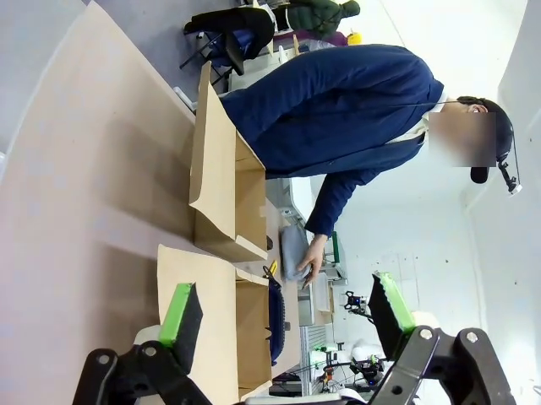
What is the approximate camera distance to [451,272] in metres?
3.30

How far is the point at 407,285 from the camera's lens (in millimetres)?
3487

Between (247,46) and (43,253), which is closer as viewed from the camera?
(43,253)

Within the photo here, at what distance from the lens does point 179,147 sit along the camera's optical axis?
551 millimetres

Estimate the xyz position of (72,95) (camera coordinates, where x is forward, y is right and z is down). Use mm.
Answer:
(311, -249, -140)

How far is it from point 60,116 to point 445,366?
0.41m

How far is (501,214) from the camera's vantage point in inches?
102.37

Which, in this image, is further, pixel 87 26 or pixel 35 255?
pixel 87 26

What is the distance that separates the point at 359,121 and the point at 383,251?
11.143ft

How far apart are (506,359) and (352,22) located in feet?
11.85

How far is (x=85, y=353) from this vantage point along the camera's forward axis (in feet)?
0.91

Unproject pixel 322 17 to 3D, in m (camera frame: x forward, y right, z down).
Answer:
(2.415, 0.479, -1.744)

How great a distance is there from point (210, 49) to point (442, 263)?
11.669 feet

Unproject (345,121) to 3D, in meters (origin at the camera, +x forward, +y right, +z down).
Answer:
(0.780, 0.200, -0.227)

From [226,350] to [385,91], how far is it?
0.69 m

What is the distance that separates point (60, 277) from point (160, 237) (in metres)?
0.20

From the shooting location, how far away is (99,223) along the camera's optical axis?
0.34 metres

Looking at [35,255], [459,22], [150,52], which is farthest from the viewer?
[459,22]

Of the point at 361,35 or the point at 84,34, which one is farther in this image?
the point at 361,35

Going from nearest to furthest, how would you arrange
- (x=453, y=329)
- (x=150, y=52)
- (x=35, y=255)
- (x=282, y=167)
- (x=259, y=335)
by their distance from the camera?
(x=35, y=255)
(x=259, y=335)
(x=282, y=167)
(x=150, y=52)
(x=453, y=329)

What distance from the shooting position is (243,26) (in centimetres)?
201.1

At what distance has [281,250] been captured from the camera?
1122 millimetres

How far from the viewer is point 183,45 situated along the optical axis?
83.06 inches
